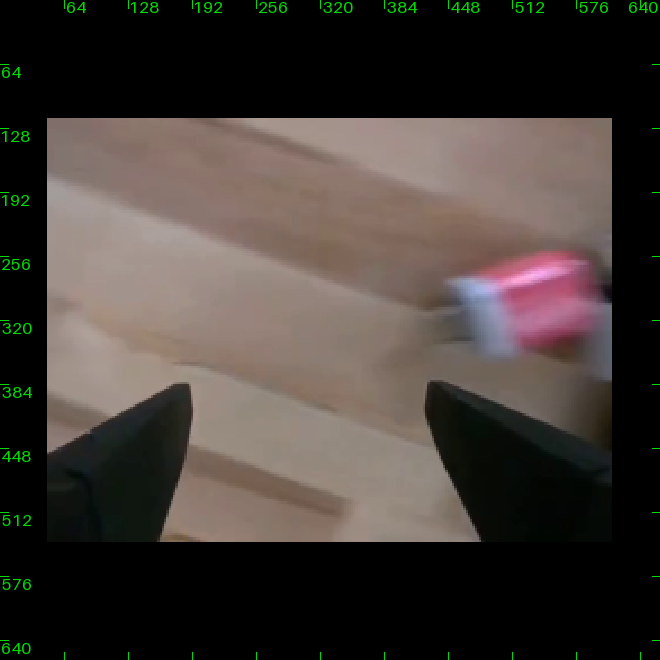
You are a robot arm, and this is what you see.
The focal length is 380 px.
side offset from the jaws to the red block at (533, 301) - Right: 0.075 m.
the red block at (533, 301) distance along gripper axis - 0.027 m.
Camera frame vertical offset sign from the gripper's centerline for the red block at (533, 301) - Up.
